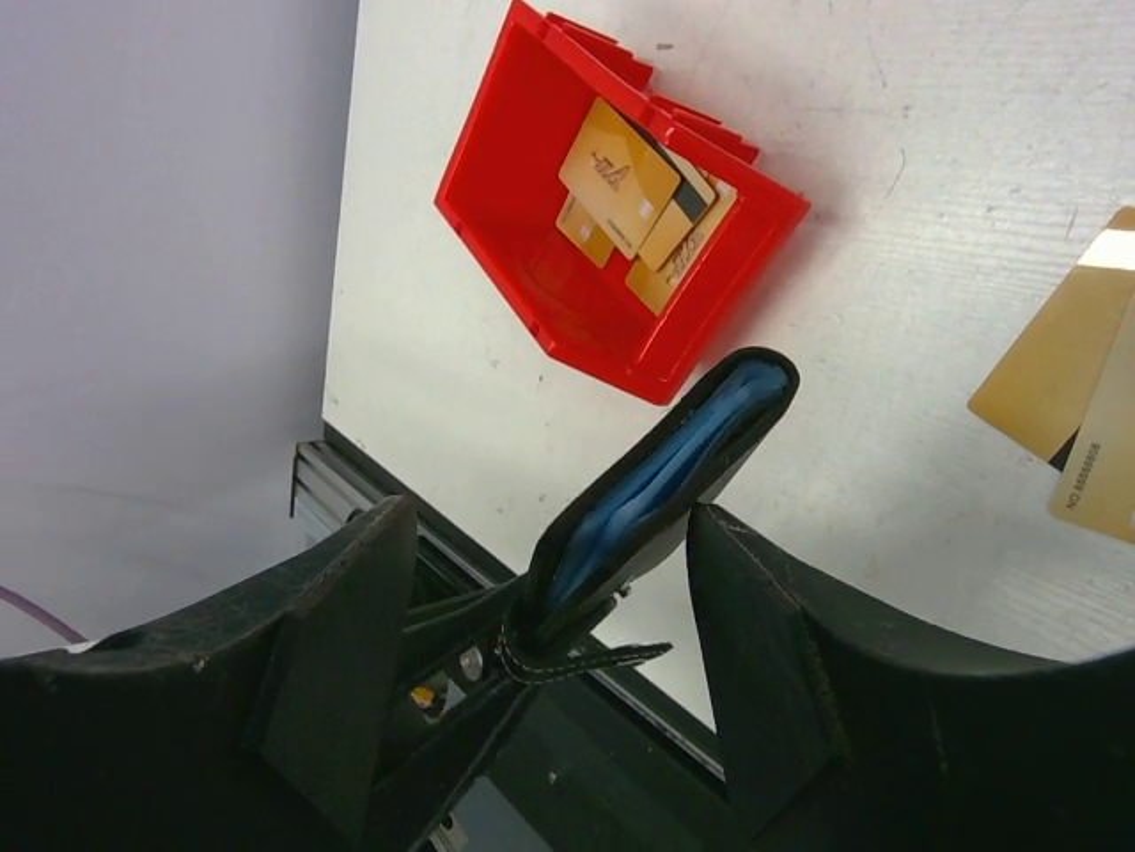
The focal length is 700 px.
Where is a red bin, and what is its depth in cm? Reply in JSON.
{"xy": [502, 194], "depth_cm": 41.5}
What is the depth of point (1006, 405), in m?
0.262
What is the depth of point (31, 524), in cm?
64.3
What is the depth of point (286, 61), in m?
0.660
